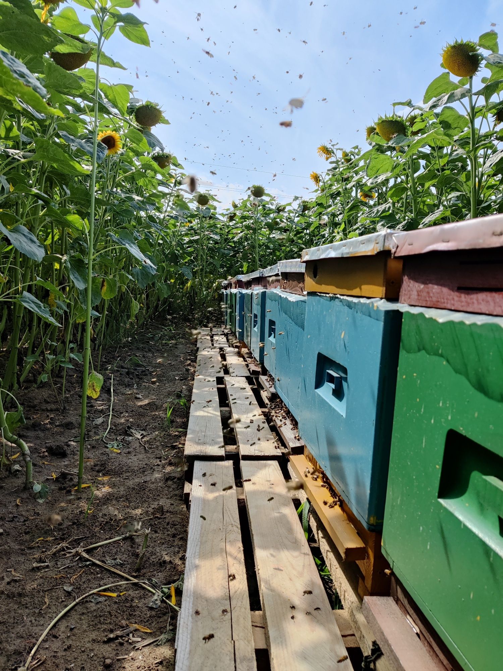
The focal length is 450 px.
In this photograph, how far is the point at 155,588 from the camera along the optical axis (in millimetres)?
1374

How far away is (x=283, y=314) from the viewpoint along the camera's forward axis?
240cm

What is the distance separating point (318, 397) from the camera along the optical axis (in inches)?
61.3

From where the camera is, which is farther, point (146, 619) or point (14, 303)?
point (14, 303)

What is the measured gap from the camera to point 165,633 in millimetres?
1203

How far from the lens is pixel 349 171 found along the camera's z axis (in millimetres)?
3684

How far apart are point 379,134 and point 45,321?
2459mm

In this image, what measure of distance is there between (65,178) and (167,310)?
5489mm

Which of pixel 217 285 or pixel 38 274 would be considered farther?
pixel 217 285

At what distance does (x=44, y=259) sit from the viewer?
224cm

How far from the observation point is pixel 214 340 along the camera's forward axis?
5906 millimetres

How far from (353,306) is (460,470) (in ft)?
1.79

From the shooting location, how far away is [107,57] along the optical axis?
195 centimetres

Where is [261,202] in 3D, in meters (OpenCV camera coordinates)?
(0.15, -2.09, 7.04)

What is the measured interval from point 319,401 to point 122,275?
2469 millimetres

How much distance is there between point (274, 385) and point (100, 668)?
1897mm

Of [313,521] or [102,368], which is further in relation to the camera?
[102,368]

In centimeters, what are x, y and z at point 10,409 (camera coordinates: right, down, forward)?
(-140, 43, 261)

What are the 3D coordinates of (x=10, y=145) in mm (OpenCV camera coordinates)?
(-1220, -962, 2268)

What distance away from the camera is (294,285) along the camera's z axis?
2393 millimetres

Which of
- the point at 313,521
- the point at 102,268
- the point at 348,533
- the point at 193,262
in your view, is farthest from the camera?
the point at 193,262

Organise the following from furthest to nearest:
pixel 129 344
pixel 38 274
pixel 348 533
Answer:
pixel 129 344 > pixel 38 274 > pixel 348 533

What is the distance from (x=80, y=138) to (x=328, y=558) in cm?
237
